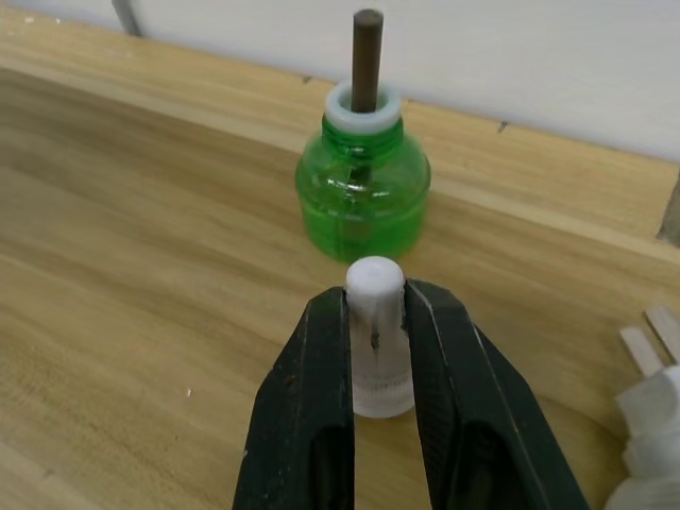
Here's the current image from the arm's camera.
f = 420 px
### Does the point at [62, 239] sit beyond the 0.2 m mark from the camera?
no

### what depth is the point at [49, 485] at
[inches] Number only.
4.4

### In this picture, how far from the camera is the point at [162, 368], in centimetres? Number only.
12.8

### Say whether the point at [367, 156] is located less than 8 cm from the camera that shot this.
no

